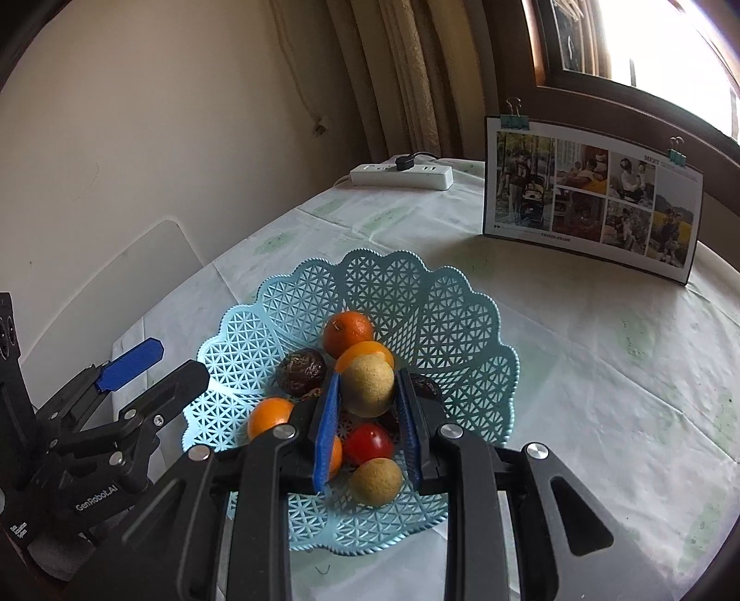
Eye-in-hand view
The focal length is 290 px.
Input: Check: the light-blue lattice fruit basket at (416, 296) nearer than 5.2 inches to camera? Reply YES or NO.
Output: NO.
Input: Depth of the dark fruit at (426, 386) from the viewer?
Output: 6.4 inches.
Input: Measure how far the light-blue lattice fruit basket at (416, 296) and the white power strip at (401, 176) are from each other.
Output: 12.1 inches.
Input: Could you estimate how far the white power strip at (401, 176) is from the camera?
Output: 17.4 inches.
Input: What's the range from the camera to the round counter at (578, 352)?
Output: 7.1 inches.
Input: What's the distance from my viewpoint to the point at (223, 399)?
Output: 7.4 inches.
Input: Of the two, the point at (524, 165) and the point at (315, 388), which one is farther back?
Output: The point at (524, 165).
